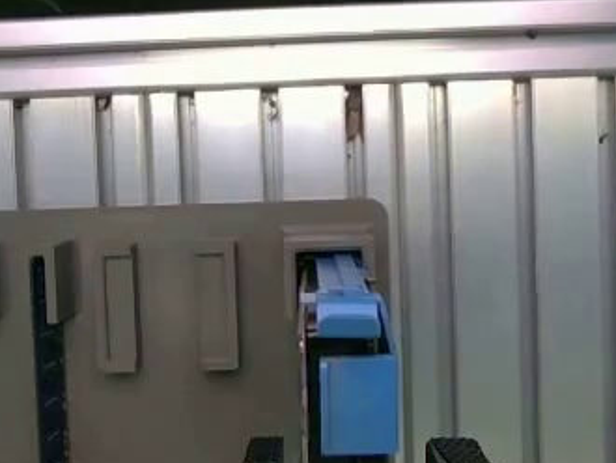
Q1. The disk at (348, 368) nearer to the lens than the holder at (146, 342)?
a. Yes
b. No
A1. a

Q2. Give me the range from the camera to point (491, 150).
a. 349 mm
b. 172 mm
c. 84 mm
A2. a

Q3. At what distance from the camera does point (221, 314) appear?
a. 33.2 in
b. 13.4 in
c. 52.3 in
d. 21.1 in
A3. b

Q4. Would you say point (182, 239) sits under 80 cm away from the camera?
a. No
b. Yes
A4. b

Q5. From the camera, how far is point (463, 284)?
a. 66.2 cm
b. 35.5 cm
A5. b

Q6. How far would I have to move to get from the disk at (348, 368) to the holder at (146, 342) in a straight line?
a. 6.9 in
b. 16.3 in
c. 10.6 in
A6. a

